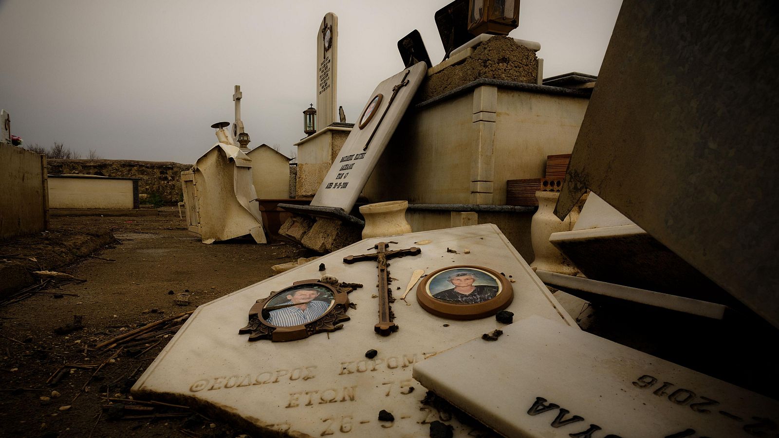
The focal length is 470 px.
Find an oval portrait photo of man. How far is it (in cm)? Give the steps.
Location: (463, 286)
Opposite edges: (426, 287), (501, 286)
Span in pixels = sqrt((501 - 426)**2 + (287 - 286)**2) = 75 px
Real span ~ 12.7 cm
Distance = focal length * real span / span in pixels = 470 * 12.7 / 75 = 79.6 cm
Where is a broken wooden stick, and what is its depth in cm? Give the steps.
Location: (139, 330)
Opposite edges: (95, 348), (193, 310)
Span in pixels = sqrt((193 - 95)**2 + (348 - 310)**2) = 105 px
Real span ~ 21.3 cm
Distance = focal length * real span / span in pixels = 470 * 21.3 / 105 = 95.3 cm
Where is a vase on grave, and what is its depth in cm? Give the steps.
Location: (546, 230)
Opposite edges: (551, 191), (551, 271)
Span in pixels = 271 - 191 = 80 px
Real span ~ 21.3 cm
Distance = focal length * real span / span in pixels = 470 * 21.3 / 80 = 125.1 cm
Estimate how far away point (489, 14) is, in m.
1.542
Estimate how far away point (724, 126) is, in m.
0.369
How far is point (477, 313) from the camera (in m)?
0.720
